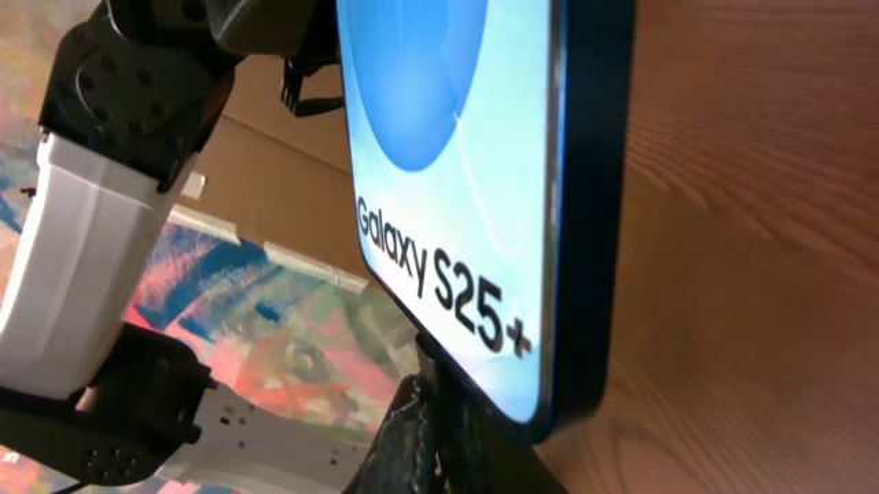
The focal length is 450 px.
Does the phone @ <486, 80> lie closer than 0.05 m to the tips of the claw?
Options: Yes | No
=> No
